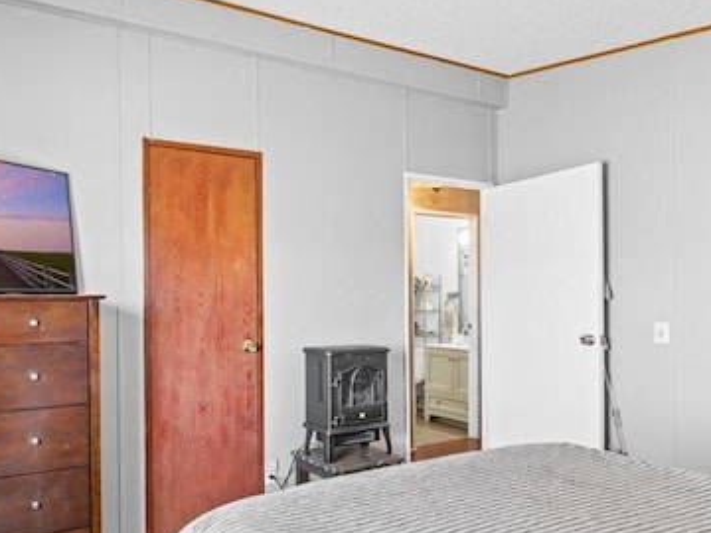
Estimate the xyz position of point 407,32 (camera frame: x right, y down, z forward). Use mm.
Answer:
(267, -1284, 3755)

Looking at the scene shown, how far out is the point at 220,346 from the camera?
333 centimetres

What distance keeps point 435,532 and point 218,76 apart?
2.57 metres

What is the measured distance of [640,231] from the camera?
4034mm

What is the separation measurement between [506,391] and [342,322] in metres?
1.28

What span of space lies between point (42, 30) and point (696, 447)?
3871 mm

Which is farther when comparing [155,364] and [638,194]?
[638,194]

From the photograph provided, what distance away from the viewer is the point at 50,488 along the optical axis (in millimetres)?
2277

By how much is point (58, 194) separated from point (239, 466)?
166 centimetres

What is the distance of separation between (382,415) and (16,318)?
2.05 meters

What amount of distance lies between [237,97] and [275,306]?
113 centimetres

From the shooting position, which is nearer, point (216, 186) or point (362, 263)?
point (216, 186)

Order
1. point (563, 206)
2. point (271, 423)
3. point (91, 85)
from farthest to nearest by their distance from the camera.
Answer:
point (563, 206)
point (271, 423)
point (91, 85)

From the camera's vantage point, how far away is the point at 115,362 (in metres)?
2.95

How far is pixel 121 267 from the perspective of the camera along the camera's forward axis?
2978mm

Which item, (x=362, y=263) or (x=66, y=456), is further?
(x=362, y=263)

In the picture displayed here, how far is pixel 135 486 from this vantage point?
2.99 metres

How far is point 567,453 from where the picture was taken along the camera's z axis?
242 cm

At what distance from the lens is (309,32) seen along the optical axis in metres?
3.62

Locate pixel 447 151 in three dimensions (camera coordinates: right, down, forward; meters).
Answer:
(0.57, -0.74, 4.41)

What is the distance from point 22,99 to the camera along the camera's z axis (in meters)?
2.74

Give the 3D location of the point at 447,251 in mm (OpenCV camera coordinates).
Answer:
(869, -139, 6727)

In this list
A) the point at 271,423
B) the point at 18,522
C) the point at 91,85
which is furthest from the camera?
the point at 271,423
